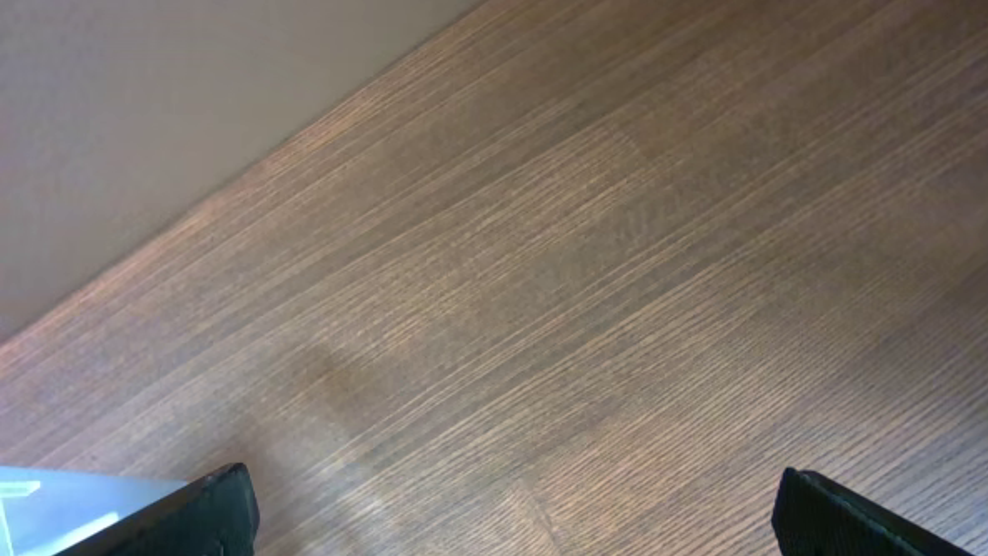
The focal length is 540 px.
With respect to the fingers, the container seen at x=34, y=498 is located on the left.
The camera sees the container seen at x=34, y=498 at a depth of 33.4cm.
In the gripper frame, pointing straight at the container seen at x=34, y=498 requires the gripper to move down.
